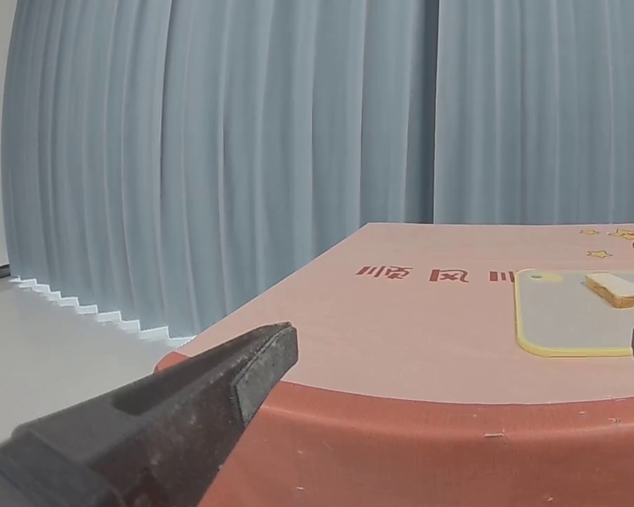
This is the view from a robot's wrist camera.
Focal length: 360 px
Prompt: Guess how far pixel (501, 3) is from the lens. (in centimeters) Reply in plain English.
Response: 91.9 centimeters or so.

Prompt: Which is further into the scene, pixel (369, 48) or pixel (190, 170)? Reply in plain English.
Response: That would be pixel (190, 170).

Prompt: Which is nearer to the camera, would you say: pixel (169, 238) or pixel (287, 439)? Reply in plain English.
Response: pixel (287, 439)

Prompt: Of pixel (464, 7) and pixel (347, 330), which is a longer way from the camera? Reply in plain English.
Response: I think pixel (464, 7).

Prompt: If I drew a straight line from pixel (347, 330) to pixel (287, 439), how long would it be? (in centimeters) Reply in plain English.
Response: I get 12.0 centimeters.

Prompt: how far between pixel (169, 238) and pixel (369, 48)
(in centimeters) Reply in plain English.
Response: It comes to 123.5 centimeters.

